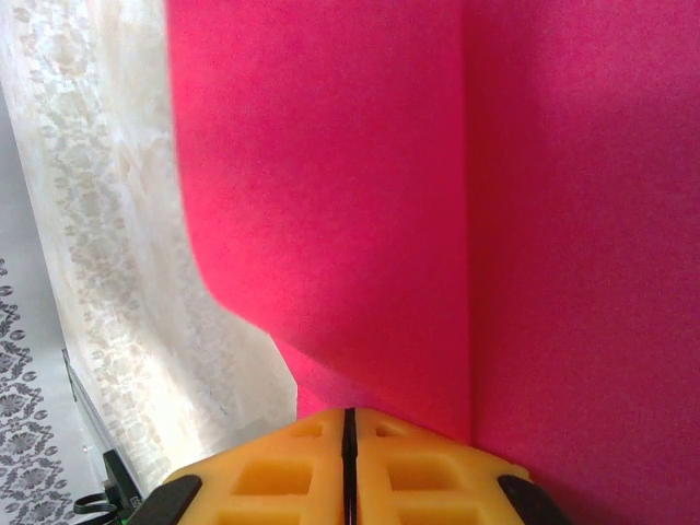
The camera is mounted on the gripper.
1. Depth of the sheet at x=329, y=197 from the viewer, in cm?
8.4cm
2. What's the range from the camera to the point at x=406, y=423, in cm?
8.0cm
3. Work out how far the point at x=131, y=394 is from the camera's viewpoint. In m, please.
0.285m
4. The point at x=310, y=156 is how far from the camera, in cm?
8.6cm
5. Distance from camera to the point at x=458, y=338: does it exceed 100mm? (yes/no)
no
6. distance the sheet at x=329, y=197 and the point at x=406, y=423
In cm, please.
4.5cm
